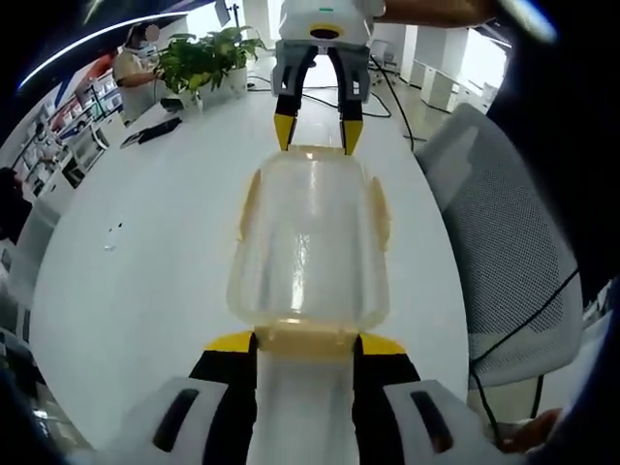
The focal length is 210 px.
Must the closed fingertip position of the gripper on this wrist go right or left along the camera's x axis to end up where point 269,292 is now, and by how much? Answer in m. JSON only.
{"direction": "left", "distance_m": 0.033}

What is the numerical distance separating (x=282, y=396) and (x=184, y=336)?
0.428 ft

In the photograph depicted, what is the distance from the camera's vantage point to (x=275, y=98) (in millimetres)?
535

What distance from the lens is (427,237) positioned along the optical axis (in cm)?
25.7

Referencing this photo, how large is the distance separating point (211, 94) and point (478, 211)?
2.674 feet

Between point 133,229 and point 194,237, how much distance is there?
16.0 centimetres

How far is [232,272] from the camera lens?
228 millimetres

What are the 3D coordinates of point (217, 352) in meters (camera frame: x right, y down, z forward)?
(-0.043, 0.053, 0.080)

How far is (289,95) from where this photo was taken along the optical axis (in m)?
0.165

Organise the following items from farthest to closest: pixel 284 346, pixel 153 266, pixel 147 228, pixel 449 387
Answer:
pixel 147 228 > pixel 153 266 > pixel 449 387 > pixel 284 346

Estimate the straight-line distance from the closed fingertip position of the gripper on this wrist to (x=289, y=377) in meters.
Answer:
0.101

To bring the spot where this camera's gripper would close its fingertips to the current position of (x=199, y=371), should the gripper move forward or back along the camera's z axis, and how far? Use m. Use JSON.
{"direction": "back", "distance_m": 0.062}

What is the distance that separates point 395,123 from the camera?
442 mm

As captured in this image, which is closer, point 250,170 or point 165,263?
point 165,263

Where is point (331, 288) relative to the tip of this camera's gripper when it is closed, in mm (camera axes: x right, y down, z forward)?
(26, -5, 66)

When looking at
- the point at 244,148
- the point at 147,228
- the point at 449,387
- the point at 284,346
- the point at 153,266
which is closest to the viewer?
the point at 284,346

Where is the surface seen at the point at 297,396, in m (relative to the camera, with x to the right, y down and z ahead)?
(-0.009, 0.157, 0.161)

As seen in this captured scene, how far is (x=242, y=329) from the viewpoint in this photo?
0.653 feet

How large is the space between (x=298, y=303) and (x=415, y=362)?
0.488ft

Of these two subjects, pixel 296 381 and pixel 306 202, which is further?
pixel 306 202

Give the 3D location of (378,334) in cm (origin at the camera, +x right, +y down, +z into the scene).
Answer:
(7.6, 10.1, 19.3)

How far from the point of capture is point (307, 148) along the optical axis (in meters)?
0.199

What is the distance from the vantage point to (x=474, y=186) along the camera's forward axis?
24.6 cm

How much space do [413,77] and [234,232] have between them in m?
4.856

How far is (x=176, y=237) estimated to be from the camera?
0.263 metres

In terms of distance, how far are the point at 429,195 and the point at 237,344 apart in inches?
13.73

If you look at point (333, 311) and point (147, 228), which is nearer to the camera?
point (333, 311)
